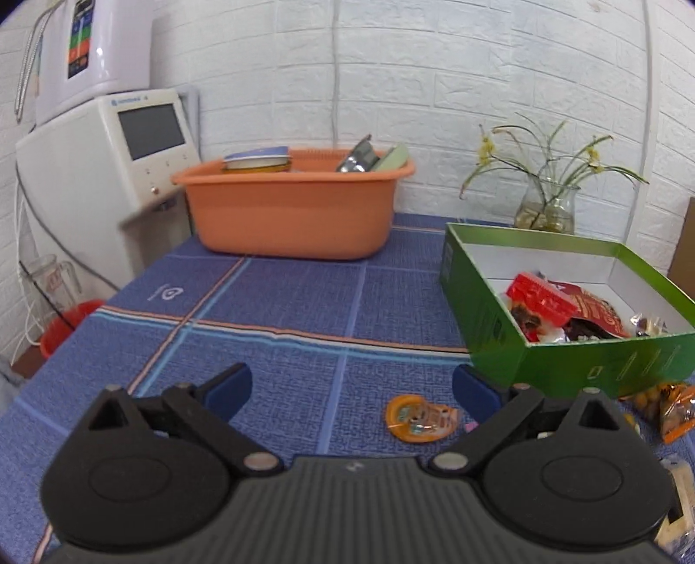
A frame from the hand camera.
So is point (x=404, y=72) further from the camera than 10 in, would you say? Answer in JSON. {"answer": true}
I need to know: is point (x=261, y=37) nearer the camera than the counter at (x=278, y=299) is? Answer in JSON. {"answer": false}
whether point (x=610, y=466) is farther from the viewer than point (x=551, y=247)
Answer in JSON. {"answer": false}
Estimate how far from the lens point (x=234, y=425) is. Give it in inches. Answer in JSON. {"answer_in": 7.6}
So how far away from us is point (x=467, y=154) in this picture, in inches? Answer in JSON. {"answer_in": 21.1}
What's the distance to point (x=408, y=79) from the camera position, in inches? Answer in JSON. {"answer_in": 18.9}
